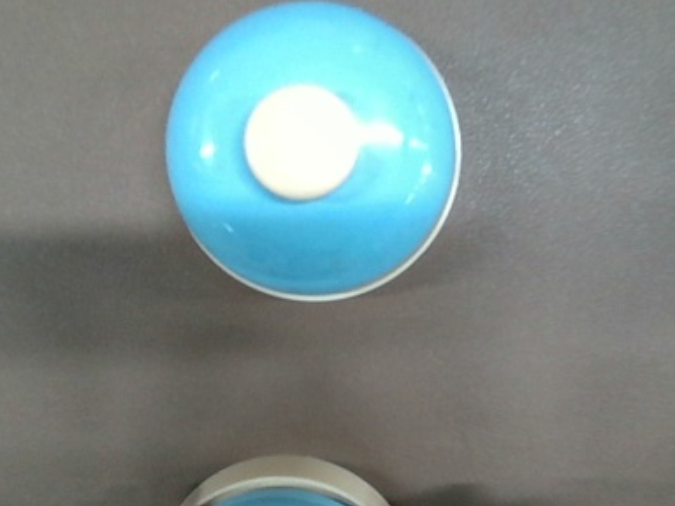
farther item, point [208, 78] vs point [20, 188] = point [20, 188]
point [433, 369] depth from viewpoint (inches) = 6.3
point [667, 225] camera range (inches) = 6.1
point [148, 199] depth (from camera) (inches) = 6.2
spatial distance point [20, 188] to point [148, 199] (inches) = 1.2
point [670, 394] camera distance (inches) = 6.2
